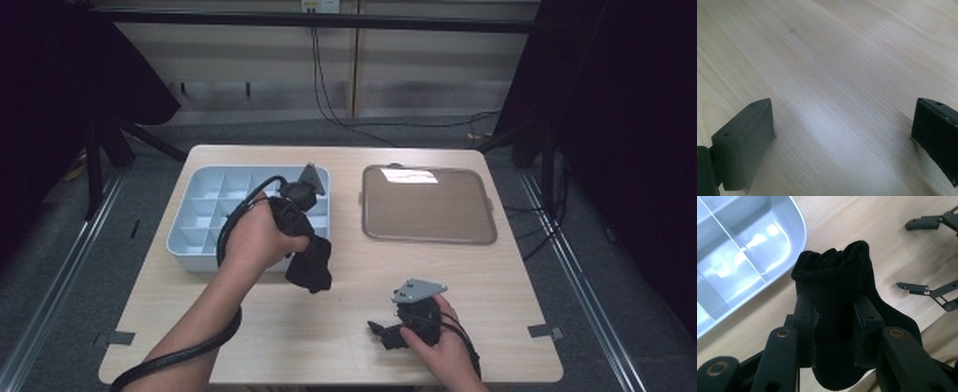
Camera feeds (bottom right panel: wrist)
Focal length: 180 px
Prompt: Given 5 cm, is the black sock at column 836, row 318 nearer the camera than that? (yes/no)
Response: no

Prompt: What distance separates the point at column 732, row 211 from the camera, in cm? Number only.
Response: 17

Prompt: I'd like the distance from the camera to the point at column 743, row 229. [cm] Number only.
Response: 20

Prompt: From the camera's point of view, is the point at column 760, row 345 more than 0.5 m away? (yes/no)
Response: no

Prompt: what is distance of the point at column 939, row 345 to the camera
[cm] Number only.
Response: 39

